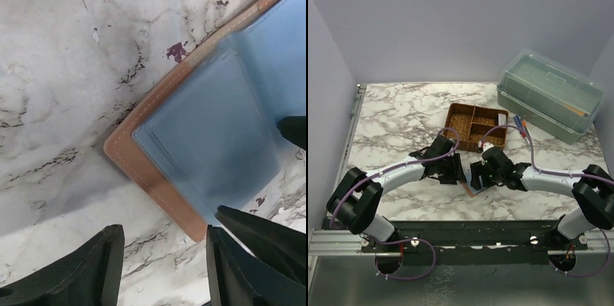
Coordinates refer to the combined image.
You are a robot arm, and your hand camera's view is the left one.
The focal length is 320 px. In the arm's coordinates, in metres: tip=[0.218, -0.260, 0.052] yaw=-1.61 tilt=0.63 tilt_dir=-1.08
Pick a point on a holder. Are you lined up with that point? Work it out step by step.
Holder: pixel (233, 124)
Spot straight below the gripper: (129, 194)
Offset right in the image ≈ 0.059 m
Offset up in the image ≈ 0.034 m
Image right, in the arm's axes = (cos(yaw), sin(yaw)) = (cos(-1.61), sin(-1.61)) = (-0.039, -0.999)
Image up, in the arm's axes = (-sin(yaw), cos(yaw)) = (0.999, -0.039)
Move = offset right × image right + offset up × image up = 0.059 × (-0.039, -0.999) + 0.034 × (0.999, -0.039) = (0.032, -0.060) m
Target = tip + move = (0.218, -0.260) + (0.032, -0.060) = (0.250, -0.320) m
Length of the move = √(0.032² + (-0.060)²) = 0.068 m
Lined up (within 0.02 m)? 0.068 ≥ 0.02, so no
